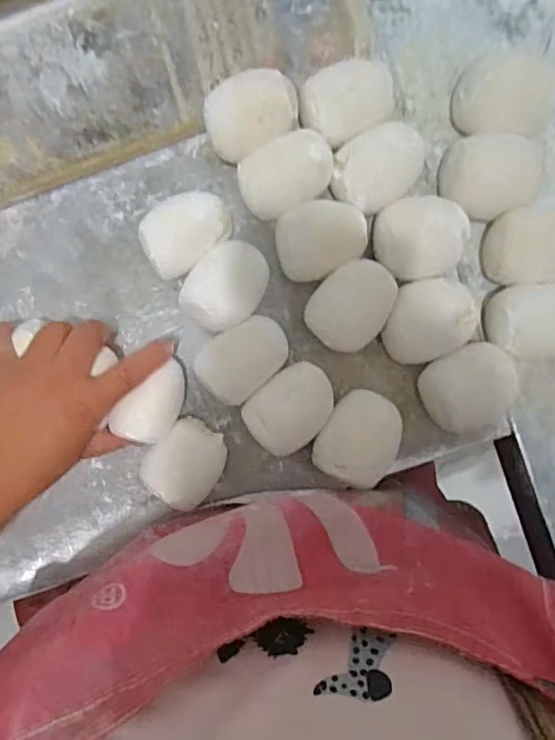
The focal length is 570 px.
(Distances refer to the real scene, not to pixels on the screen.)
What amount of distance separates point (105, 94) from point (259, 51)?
109mm

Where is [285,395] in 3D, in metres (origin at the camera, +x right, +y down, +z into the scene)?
(0.002, 0.020, 0.395)

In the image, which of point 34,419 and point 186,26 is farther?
point 186,26

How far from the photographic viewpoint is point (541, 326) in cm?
41.1

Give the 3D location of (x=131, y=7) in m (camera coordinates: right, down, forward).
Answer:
(-0.097, -0.225, 0.382)

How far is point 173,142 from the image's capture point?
44.2cm

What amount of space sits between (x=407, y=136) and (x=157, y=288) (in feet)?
0.649

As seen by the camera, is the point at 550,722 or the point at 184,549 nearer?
the point at 550,722

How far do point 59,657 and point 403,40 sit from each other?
1.546 ft

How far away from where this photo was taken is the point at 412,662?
227 mm

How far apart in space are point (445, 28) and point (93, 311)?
0.328m

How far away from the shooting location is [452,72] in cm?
46.3

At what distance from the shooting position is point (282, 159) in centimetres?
40.6

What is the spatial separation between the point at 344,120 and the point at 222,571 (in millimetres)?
311

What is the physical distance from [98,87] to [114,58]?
0.070 ft

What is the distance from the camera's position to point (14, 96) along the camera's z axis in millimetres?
391

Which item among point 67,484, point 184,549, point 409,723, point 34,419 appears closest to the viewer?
point 409,723

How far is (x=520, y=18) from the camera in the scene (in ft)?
1.546

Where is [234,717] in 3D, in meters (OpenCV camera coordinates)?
(-0.018, 0.139, 0.208)

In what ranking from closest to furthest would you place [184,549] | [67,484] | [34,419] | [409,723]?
[409,723]
[184,549]
[34,419]
[67,484]

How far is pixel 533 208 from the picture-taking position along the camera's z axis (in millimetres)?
440

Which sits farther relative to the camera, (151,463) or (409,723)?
(151,463)

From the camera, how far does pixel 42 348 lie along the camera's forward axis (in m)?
0.369
